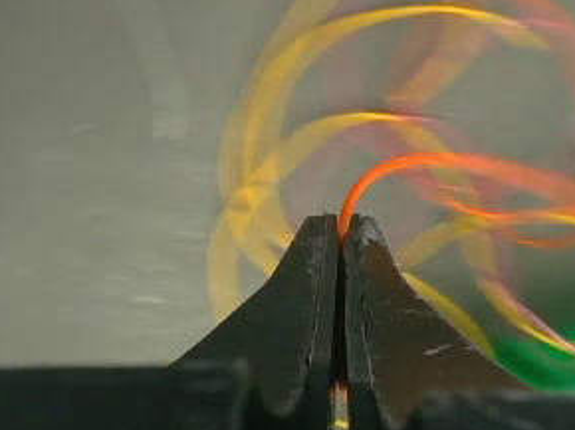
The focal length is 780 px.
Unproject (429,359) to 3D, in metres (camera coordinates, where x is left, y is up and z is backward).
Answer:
(-0.015, -0.015, -0.082)

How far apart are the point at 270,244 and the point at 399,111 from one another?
0.228 feet

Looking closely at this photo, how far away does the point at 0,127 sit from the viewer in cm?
22.8

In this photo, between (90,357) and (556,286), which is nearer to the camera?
(90,357)

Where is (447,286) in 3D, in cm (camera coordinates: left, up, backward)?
(-6.9, -3.0, -33.3)

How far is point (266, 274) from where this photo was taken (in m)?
0.288

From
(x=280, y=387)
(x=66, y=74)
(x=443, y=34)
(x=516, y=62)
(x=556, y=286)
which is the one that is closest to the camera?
(x=280, y=387)

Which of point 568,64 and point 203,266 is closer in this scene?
point 203,266

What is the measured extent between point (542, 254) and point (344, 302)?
274 mm

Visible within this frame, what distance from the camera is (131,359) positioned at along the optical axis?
27.5 cm

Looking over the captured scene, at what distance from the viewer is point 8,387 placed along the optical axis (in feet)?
0.117

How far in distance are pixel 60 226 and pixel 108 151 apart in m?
0.028

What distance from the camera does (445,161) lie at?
1.013ft

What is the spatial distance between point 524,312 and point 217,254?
16.3 cm

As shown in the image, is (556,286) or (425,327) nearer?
(425,327)

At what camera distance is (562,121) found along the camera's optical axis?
0.332 meters

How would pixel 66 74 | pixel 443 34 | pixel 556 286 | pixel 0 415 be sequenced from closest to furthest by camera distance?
pixel 0 415
pixel 66 74
pixel 443 34
pixel 556 286

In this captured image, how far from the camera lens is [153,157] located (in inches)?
9.94

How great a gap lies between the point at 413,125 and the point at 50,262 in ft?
0.457

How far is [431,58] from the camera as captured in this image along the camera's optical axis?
288mm

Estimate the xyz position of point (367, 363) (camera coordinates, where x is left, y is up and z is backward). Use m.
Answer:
(-0.008, -0.015, -0.080)

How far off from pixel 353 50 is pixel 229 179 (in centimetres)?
6.4

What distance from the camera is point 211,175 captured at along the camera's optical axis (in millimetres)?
264
